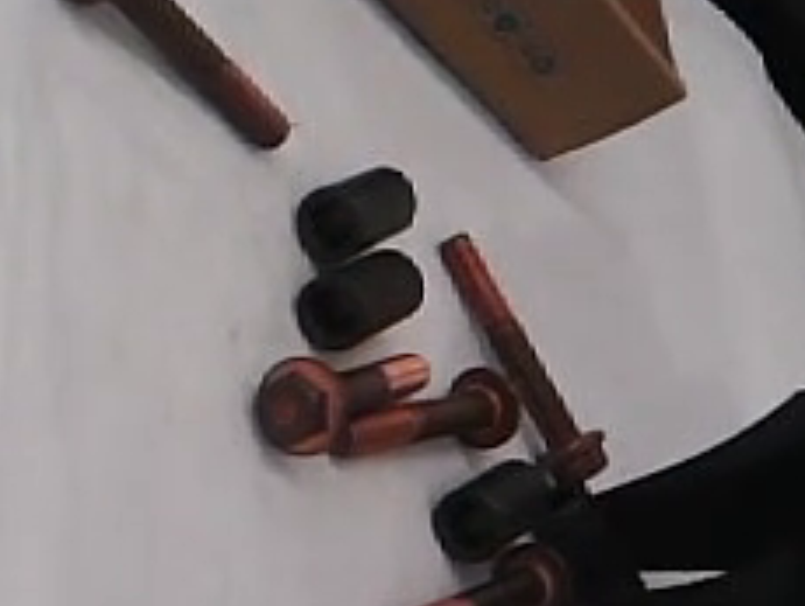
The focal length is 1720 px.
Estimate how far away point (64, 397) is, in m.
0.30
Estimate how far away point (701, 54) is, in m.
0.74
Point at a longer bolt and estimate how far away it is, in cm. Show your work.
Pixel: (568, 450)
Opposite edges: (461, 235), (589, 477)
Size in pixels = sqrt((589 - 461)^2 + (477 - 235)^2) = 274 px
True size ≈ 7.2 cm
Depth = focal length * true size / size in pixels = 1720 * 7.2 / 274 = 45.2 cm
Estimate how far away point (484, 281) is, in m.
0.46
